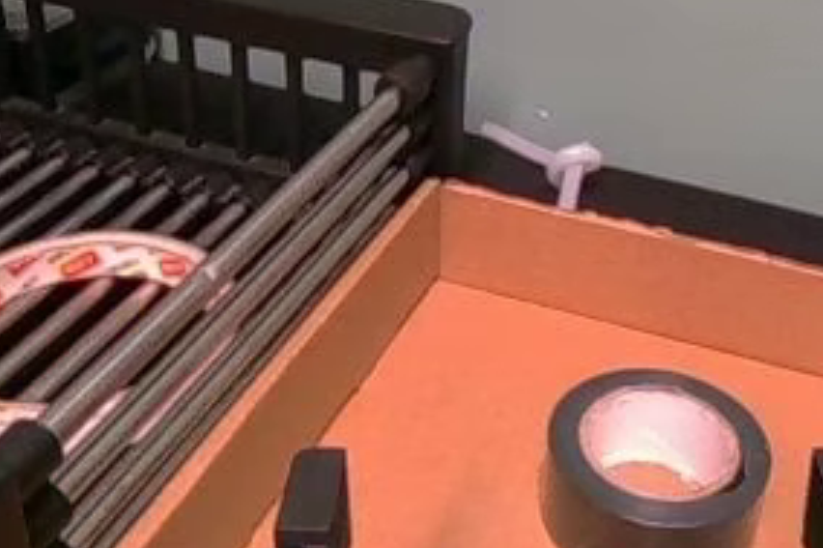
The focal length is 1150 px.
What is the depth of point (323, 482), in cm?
17.3
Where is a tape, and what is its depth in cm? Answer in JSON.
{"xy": [659, 459], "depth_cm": 32.7}
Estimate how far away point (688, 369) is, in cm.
37.0
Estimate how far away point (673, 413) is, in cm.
32.0
